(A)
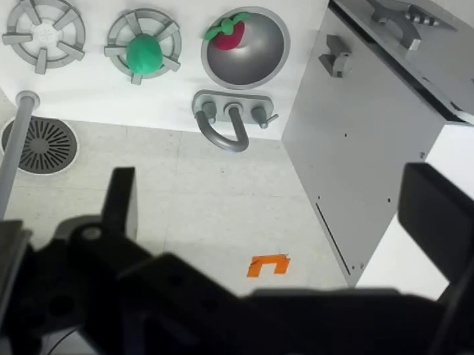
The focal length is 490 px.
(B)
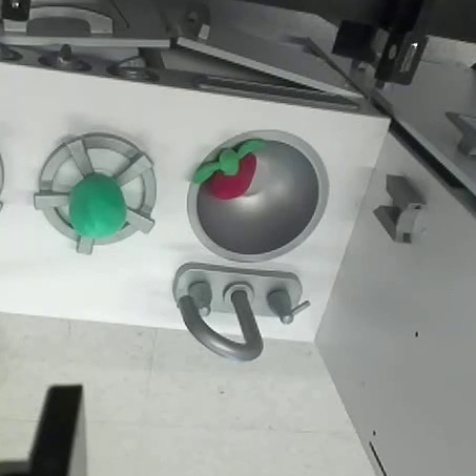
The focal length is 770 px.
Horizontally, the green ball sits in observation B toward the left.
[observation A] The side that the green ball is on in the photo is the left.
